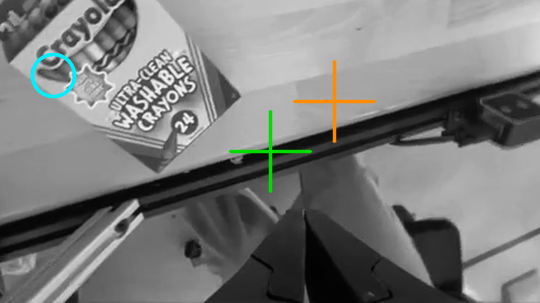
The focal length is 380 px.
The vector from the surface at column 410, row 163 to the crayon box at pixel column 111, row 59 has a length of 1.277 m.
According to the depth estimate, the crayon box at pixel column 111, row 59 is 0.196 m from the camera.
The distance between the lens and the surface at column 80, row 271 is 0.229 m.
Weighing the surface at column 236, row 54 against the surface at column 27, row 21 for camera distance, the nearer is the surface at column 27, row 21.
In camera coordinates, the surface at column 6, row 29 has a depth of 0.193 m.
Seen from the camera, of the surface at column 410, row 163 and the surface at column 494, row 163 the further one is the surface at column 494, row 163.
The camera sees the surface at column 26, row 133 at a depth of 0.223 m.
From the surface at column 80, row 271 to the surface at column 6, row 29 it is 0.143 m.
